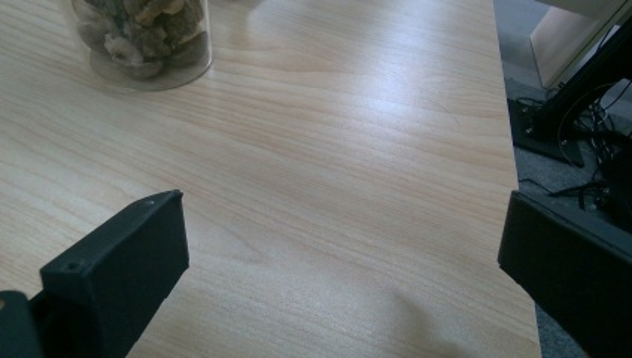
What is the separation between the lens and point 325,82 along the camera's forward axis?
18.6 cm

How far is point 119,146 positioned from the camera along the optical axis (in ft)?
0.450

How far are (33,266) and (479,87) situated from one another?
0.242 m

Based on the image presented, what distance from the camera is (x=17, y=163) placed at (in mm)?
125

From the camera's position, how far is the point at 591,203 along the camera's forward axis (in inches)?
46.01

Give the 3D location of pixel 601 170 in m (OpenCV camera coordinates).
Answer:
(1.082, -0.030, 1.216)

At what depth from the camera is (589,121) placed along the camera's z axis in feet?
4.600

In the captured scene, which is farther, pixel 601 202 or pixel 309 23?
pixel 601 202

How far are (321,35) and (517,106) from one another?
1.522 metres

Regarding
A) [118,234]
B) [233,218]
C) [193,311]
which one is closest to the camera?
[118,234]

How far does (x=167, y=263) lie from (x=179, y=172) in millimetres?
68

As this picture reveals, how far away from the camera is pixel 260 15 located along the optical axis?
0.221 m

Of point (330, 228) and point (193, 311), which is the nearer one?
point (193, 311)

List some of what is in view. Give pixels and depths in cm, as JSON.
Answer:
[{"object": "tabletop", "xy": [336, 149], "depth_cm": 15.6}]

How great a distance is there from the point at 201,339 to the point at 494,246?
0.118 m

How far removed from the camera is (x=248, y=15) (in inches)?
8.61

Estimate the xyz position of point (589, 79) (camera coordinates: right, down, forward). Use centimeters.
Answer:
(96.7, -34.8, 113.4)

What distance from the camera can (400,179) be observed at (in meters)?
0.151
